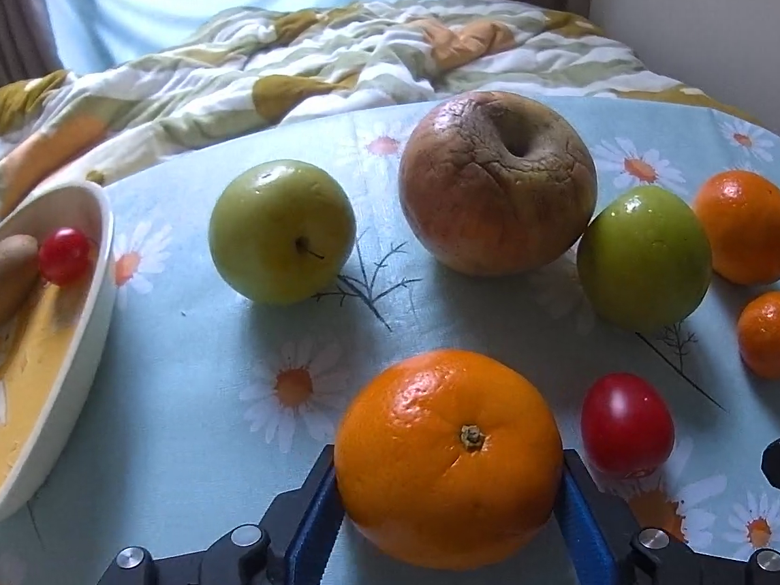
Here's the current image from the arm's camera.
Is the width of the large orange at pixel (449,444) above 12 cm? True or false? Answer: False
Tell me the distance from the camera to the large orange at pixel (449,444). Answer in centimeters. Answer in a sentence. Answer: The z-distance from the camera to the large orange at pixel (449,444) is 9.0 cm.
